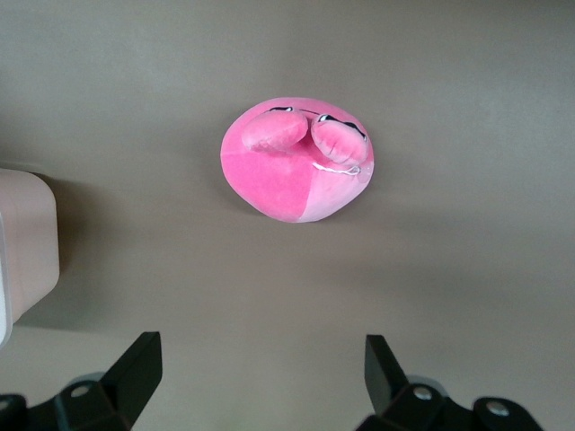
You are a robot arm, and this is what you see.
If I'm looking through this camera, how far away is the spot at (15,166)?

50.1 centimetres

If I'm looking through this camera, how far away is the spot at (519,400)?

57.8 centimetres

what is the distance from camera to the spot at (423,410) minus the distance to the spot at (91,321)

-46.4 centimetres

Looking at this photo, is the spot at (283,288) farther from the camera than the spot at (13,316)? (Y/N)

Y

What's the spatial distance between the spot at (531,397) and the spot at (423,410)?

65.4 centimetres

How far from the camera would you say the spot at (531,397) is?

57.8 centimetres

